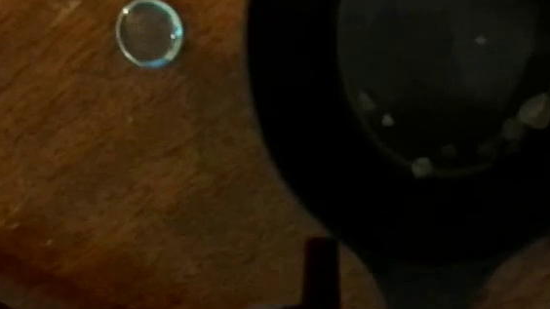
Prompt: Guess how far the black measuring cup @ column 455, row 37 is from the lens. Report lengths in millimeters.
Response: It's roughly 179 mm from the lens.

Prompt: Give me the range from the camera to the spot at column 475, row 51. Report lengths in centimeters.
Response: Around 17.8 cm.

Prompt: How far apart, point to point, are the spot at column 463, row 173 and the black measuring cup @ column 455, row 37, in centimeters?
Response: Approximately 3.5 cm.

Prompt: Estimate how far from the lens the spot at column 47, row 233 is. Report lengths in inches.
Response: I'd estimate 9.3 in.

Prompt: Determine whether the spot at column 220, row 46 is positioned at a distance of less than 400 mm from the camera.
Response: yes

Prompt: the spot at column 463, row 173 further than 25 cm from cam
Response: no

